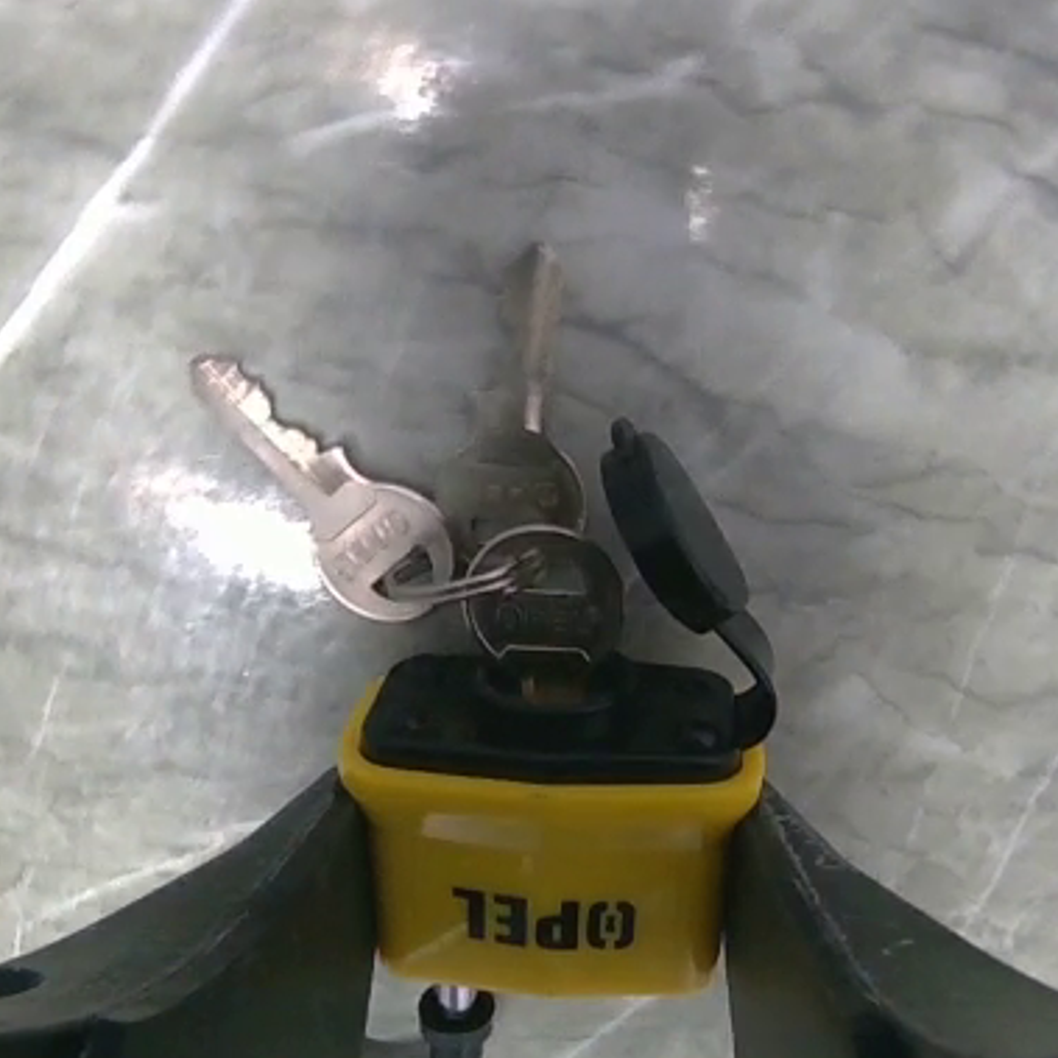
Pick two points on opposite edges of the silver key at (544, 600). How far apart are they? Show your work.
Real span ≈ 1.6 cm
Edges: (539, 656), (552, 525)
Span in pixels = √((552 - 539)² + (656 - 525)²) = 132 px
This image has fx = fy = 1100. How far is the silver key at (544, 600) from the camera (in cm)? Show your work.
Distance from the camera = focal length × real span / span in pixels = 1100 × 1.6 / 132 = 13.3 cm
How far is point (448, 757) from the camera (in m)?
0.127
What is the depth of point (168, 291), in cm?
12.8
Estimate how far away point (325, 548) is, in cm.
14.0
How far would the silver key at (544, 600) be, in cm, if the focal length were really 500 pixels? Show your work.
Distance from the camera = focal length × real span / span in pixels = 500 × 1.6 / 132 = 6.1 cm
